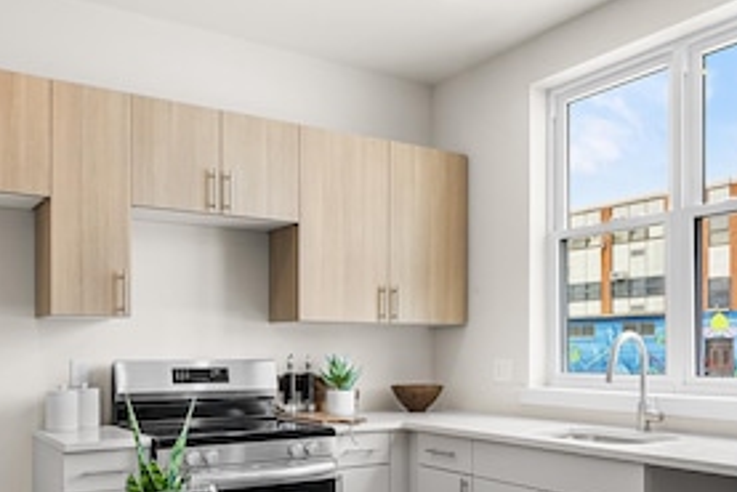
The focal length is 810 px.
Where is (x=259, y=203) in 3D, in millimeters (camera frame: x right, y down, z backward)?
(-477, -169, -3653)

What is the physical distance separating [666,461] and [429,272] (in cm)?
191

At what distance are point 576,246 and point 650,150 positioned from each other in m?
0.57

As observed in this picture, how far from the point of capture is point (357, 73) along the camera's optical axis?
14.7 ft

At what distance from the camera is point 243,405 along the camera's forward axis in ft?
12.2

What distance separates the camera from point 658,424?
3157mm

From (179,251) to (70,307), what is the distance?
0.70 m

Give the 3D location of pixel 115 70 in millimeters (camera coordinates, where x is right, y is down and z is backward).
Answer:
(-1099, -740, -3730)

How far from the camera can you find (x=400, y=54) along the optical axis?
4.29 m

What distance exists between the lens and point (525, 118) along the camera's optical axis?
13.3 feet

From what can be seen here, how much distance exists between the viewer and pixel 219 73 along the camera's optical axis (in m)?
4.00

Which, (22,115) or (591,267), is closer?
(22,115)

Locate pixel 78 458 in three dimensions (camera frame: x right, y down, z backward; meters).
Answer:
(-1.06, 0.79, -2.92)

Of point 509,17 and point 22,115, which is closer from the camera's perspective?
point 22,115

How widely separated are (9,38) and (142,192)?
842 mm

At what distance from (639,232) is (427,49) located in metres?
1.44

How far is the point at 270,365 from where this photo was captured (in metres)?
3.83

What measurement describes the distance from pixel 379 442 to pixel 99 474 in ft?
4.00

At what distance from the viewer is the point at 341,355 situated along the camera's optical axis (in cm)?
417

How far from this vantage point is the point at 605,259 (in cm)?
370
